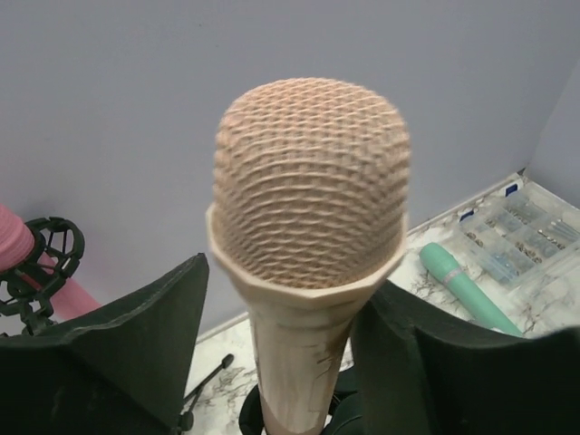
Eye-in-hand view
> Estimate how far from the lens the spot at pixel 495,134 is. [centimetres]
61.5 cm
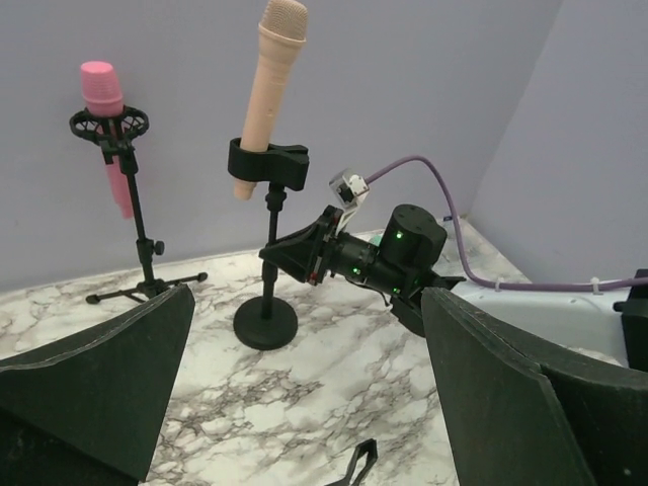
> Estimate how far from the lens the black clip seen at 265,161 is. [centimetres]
48.2 cm
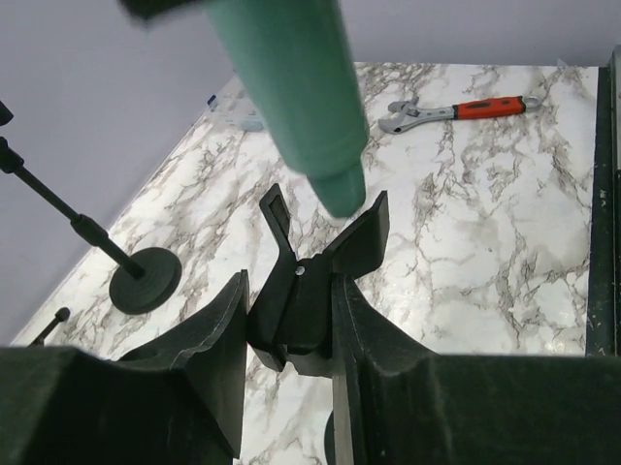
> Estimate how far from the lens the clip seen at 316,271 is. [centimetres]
14.5 cm
